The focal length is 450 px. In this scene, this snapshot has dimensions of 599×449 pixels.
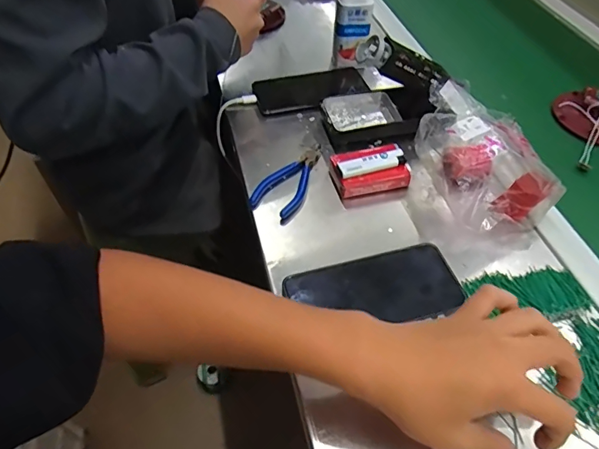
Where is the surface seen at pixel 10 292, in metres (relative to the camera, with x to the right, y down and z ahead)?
(-0.179, 0.042, 0.277)

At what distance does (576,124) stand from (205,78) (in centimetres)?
50.3

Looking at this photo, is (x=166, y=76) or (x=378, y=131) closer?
(x=166, y=76)

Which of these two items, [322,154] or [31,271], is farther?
[322,154]

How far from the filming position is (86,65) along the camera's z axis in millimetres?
455

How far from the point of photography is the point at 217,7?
583 mm

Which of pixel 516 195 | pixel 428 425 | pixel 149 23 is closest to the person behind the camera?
pixel 428 425

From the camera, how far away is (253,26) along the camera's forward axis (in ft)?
1.97

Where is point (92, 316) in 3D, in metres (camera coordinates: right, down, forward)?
(-0.146, 0.065, 0.314)

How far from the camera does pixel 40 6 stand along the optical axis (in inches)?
16.88

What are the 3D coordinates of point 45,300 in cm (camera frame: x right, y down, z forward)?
(-16.7, 5.0, 29.4)

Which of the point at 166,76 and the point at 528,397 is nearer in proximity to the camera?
the point at 528,397

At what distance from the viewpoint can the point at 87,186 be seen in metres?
0.68

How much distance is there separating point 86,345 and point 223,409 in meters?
0.91

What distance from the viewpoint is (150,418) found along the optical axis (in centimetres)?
106.5

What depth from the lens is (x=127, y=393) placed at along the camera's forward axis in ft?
3.49

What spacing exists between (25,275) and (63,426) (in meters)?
0.81

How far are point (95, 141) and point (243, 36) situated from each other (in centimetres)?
24.0

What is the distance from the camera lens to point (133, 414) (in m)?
1.06

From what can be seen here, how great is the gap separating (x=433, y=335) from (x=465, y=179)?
0.681ft

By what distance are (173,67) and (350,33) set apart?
10.66 inches

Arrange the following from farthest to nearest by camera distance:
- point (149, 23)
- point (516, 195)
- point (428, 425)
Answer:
point (149, 23)
point (516, 195)
point (428, 425)

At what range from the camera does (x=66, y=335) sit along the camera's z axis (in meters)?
0.30
